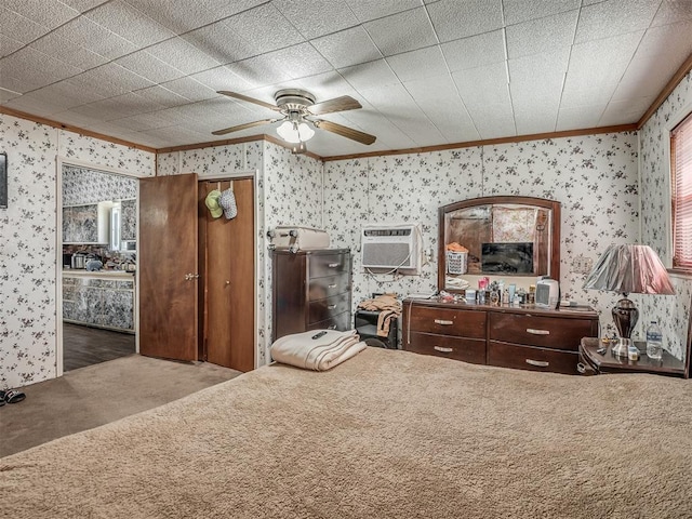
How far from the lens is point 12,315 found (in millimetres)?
3236

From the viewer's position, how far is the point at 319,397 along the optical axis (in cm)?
149

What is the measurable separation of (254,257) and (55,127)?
7.09ft

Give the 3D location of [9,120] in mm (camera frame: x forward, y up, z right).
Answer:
(3166, 1174, -2846)

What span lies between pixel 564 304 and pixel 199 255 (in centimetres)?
369

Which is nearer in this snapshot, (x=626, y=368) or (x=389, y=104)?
(x=626, y=368)

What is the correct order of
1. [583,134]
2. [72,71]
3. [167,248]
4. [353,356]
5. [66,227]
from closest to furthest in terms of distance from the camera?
[353,356]
[72,71]
[583,134]
[167,248]
[66,227]

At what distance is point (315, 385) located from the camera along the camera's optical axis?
161 centimetres

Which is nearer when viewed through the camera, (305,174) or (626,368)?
(626,368)

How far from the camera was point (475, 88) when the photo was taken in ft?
8.59

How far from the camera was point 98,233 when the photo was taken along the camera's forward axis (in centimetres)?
627

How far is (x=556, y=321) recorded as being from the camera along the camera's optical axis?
303cm

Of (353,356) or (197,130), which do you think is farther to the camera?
(197,130)

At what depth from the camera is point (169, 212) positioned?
4.11 meters

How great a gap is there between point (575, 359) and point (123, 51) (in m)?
3.77

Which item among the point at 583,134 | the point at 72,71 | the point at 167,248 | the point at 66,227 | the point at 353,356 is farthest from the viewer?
the point at 66,227

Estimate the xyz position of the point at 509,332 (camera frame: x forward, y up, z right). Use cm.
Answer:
(319, -62, 140)

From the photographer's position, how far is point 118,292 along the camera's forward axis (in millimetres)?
5535

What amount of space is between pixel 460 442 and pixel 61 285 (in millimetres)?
3980

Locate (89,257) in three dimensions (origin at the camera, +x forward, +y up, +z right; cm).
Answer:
(642, 3, -440)

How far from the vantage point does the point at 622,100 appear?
2768mm

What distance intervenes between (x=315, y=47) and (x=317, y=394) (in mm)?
1820

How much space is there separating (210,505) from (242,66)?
230 centimetres
